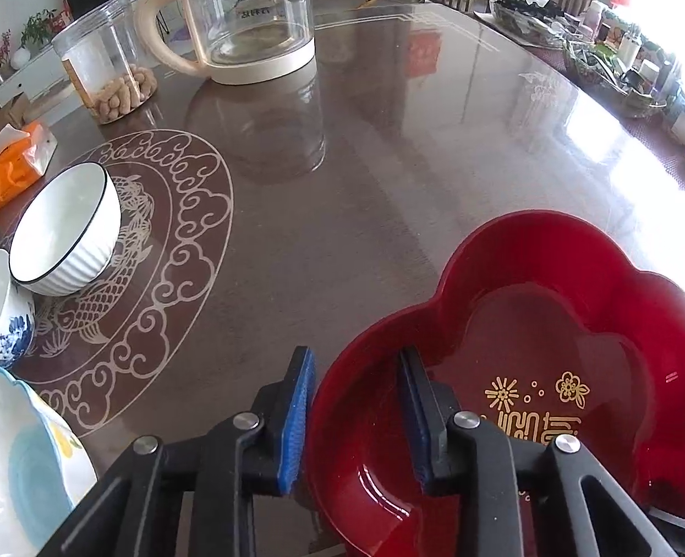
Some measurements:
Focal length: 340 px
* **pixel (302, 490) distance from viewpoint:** 15.7 centimeters.
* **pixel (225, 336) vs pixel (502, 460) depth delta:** 14.0 centimeters.
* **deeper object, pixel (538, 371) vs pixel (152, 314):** Pixel (152, 314).
